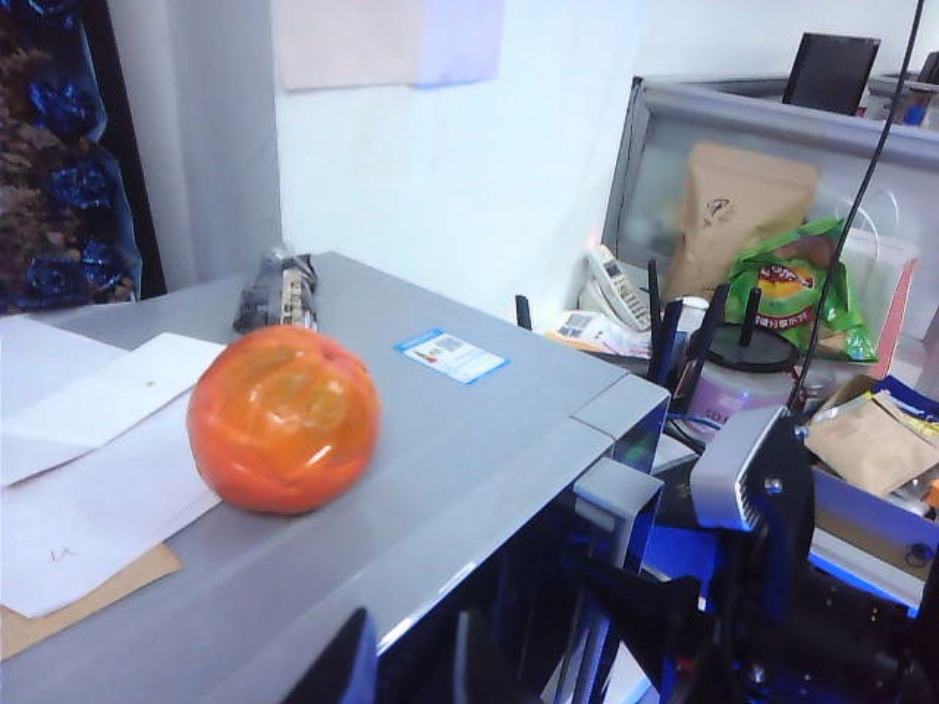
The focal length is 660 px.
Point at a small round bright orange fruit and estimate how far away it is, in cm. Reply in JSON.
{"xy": [282, 421], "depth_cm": 25.0}
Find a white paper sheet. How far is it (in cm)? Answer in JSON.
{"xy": [69, 421], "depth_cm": 31.9}
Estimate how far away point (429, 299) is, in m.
0.494
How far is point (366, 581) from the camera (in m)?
0.256
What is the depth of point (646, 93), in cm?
112.7
